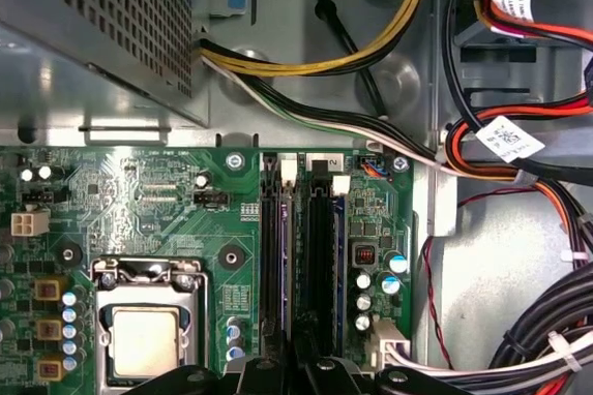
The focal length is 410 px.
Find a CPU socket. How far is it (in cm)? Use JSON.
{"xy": [150, 301], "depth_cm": 18.1}
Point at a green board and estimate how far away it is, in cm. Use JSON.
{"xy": [129, 206], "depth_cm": 18.6}
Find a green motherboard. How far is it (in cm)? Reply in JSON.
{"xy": [94, 270], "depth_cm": 18.4}
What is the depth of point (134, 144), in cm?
18.9
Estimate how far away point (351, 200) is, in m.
0.181
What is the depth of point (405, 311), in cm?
18.0
